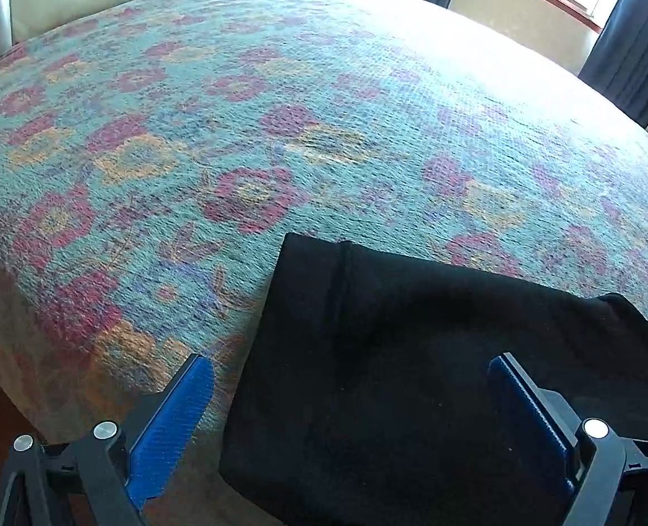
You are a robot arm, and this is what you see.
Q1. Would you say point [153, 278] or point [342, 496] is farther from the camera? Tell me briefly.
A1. From the camera's viewpoint, the farther of point [153, 278] and point [342, 496] is point [153, 278].

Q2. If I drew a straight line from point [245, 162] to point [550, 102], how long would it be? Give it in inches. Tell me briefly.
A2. The Euclidean distance from point [245, 162] to point [550, 102] measures 30.0 inches.

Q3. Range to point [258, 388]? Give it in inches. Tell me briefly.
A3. From the lens, point [258, 388] is about 6.9 inches away.

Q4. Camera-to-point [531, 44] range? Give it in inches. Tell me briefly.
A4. The range from the camera to point [531, 44] is 84.1 inches.

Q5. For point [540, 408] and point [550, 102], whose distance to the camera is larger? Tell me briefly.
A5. Measured from the camera, the farther of point [540, 408] and point [550, 102] is point [550, 102].

